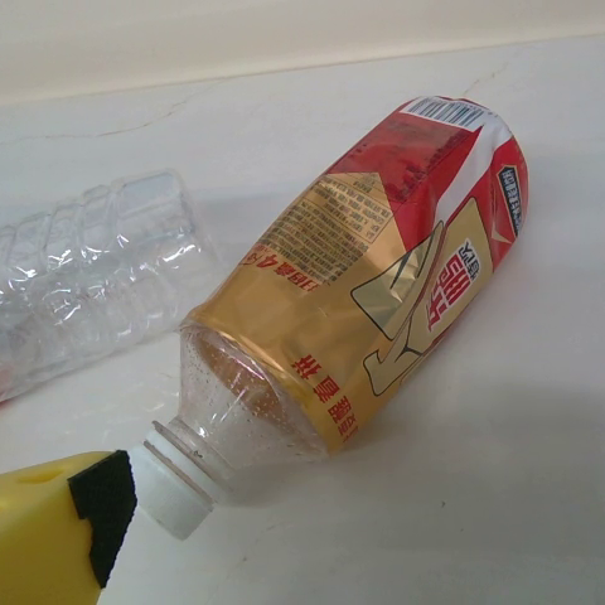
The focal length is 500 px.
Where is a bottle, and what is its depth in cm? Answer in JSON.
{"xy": [95, 276], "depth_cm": 19.5}
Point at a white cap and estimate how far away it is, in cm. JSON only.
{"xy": [175, 492], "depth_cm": 13.3}
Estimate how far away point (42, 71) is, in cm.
43.0
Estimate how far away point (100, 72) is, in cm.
42.8
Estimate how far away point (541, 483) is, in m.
0.161
